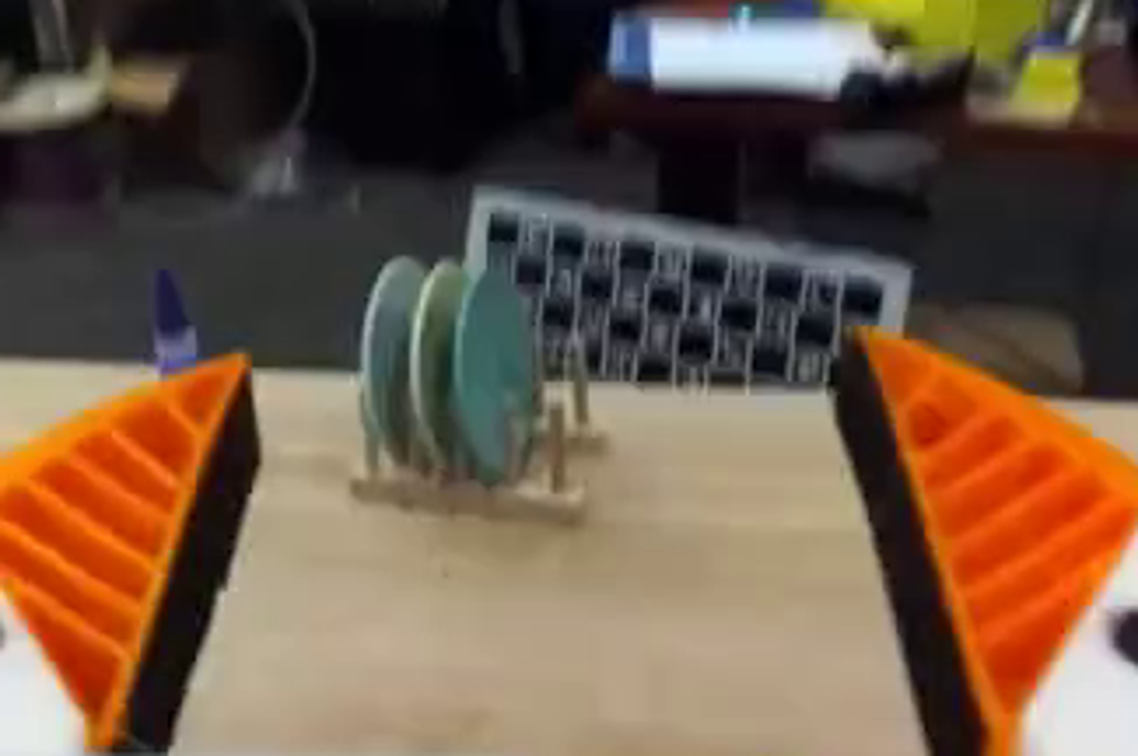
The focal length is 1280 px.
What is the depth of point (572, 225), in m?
1.781
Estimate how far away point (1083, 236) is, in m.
2.944
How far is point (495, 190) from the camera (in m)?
3.302
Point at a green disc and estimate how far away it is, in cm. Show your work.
Location: (383, 348)
Edge pixels: (382, 445), (397, 260)
Apparent size = sqrt((397 - 382)^2 + (445 - 260)^2) = 186 px
Physical size: about 9.8 cm
Distance from the camera = focal length * physical size / apparent size = 1280 * 9.8 / 186 = 67.4 cm
